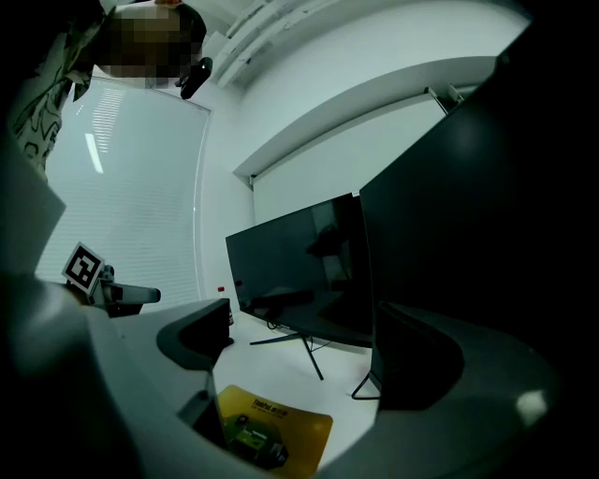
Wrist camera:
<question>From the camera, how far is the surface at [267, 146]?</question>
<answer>0.774 m</answer>
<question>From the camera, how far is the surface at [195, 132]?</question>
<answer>0.760 m</answer>
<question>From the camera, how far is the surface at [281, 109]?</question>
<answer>0.688 m</answer>
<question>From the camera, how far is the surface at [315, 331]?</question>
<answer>0.352 m</answer>
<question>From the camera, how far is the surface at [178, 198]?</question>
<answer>0.676 m</answer>
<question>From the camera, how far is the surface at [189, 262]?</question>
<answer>0.689 m</answer>
